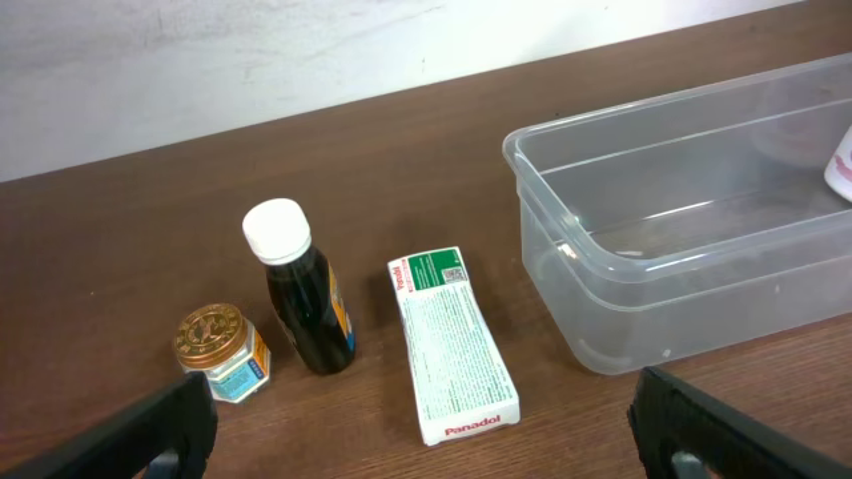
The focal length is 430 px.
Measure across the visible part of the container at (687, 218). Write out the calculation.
Actual span ≈ 15.6 cm
Opposite edges: (673, 95), (729, 344)
Span in pixels = sqrt((729 - 673)^2 + (344 - 95)^2) = 255 px
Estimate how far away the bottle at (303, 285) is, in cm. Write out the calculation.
Actual span ≈ 3.5 cm
Opposite edges: (271, 298), (333, 273)
Span in pixels = sqrt((333 - 271)^2 + (298 - 273)^2) = 67 px
Distance = focal length * actual span / span in pixels = 430 * 3.5 / 67 = 22.5 cm
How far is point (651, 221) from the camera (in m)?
0.34
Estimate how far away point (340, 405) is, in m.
0.26
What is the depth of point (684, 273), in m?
0.19
